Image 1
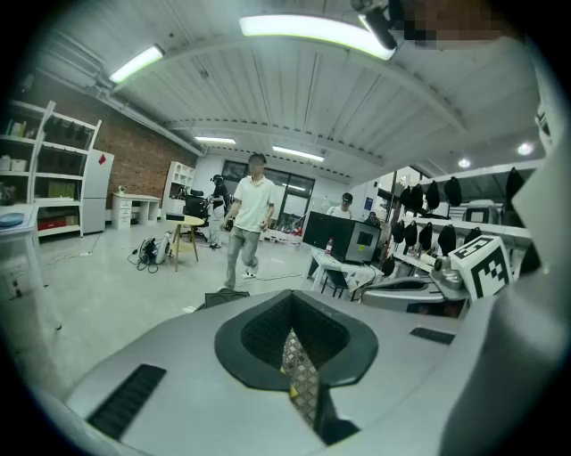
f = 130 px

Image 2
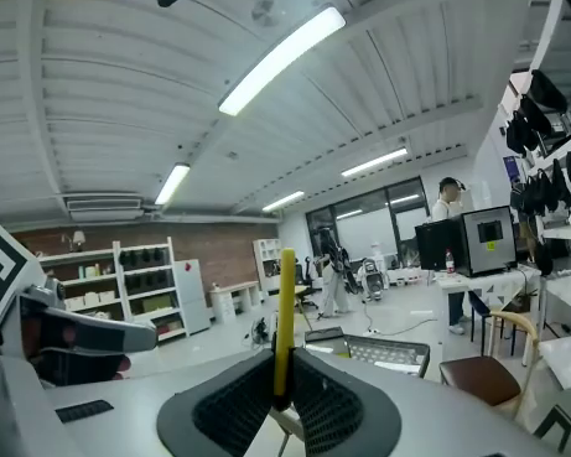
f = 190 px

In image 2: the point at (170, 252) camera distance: 3.23 m
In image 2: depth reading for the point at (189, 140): 2.20 m
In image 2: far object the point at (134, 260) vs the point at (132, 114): the point at (134, 260)
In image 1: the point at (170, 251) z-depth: 1.76 m
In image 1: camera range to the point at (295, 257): 3.40 m
